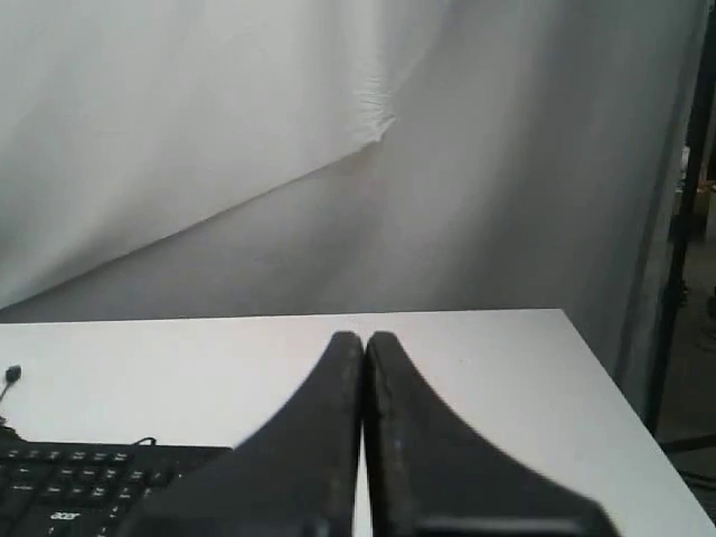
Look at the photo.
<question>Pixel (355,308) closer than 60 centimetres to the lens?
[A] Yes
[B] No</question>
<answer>B</answer>
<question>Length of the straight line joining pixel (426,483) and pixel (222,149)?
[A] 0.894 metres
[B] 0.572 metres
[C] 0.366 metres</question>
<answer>A</answer>
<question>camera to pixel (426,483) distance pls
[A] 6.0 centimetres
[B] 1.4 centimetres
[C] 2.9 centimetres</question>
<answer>A</answer>
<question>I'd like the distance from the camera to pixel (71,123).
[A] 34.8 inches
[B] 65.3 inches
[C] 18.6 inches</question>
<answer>A</answer>
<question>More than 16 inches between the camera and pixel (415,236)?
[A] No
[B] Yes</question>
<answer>B</answer>
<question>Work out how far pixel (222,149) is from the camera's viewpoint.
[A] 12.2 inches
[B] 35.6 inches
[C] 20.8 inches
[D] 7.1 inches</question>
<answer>B</answer>
